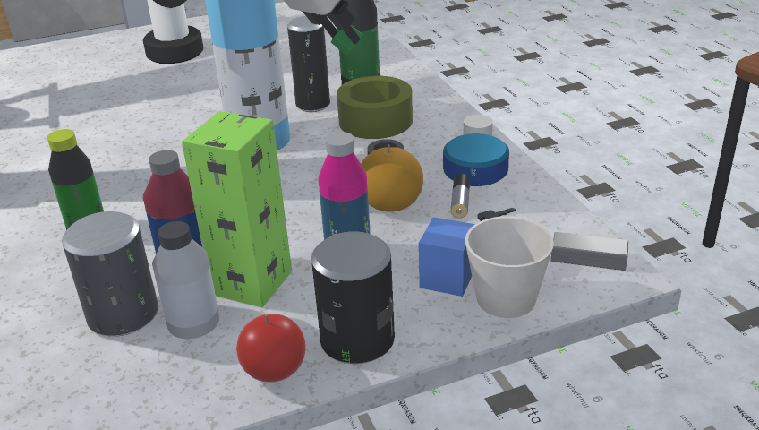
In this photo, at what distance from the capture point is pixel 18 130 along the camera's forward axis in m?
1.256

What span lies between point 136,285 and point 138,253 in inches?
1.29

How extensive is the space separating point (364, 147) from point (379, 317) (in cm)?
42.9

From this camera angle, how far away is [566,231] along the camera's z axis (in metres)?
0.976

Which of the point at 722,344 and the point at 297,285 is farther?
the point at 722,344

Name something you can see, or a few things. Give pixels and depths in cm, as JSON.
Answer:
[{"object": "key", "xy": [493, 213], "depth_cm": 100.7}, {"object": "block", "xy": [445, 257], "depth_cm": 86.5}]

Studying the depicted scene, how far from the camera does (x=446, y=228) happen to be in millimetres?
887

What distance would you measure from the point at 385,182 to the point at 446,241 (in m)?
0.144

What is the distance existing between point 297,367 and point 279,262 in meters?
0.155

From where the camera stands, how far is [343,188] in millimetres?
876

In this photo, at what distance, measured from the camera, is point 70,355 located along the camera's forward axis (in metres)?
0.836

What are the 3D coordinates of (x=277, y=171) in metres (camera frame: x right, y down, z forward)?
(-0.105, -0.045, 0.858)

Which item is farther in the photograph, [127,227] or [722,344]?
[722,344]

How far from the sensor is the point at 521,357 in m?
0.840

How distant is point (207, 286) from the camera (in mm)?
831

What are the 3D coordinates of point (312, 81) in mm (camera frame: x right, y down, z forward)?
(-98, -197, 1232)

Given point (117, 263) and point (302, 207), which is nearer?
point (117, 263)

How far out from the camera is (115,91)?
135.6 centimetres
